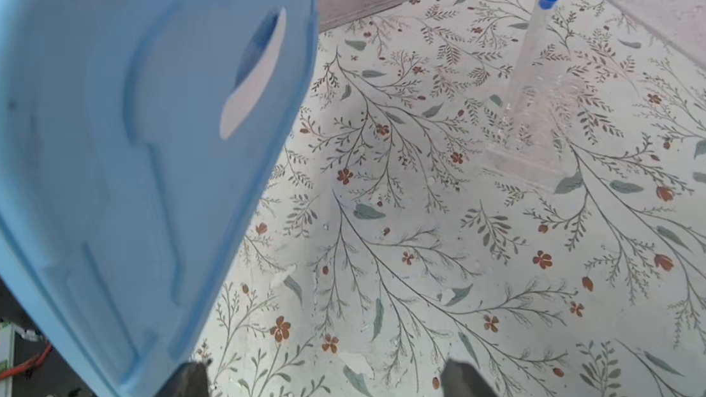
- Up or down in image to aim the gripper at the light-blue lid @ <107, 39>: Up
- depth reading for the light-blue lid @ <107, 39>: 12.1 cm
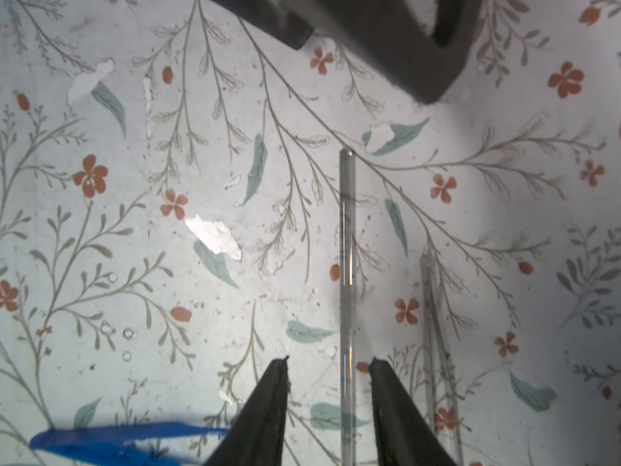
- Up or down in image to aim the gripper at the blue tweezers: Down
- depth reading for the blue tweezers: 13.7 cm
